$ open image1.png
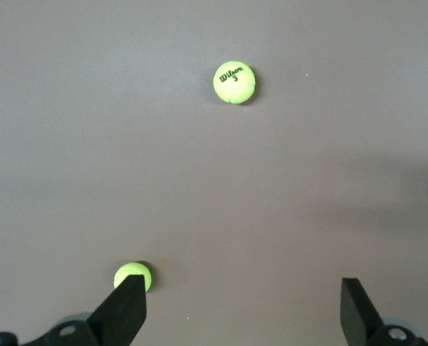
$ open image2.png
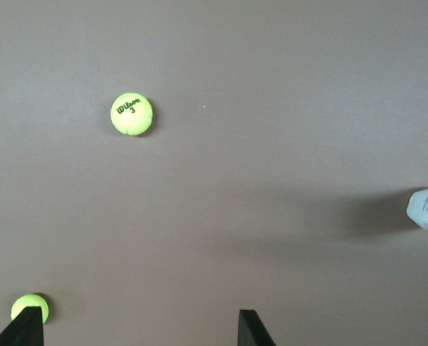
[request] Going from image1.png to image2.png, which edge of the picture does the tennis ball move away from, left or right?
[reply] right
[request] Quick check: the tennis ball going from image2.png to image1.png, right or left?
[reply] right
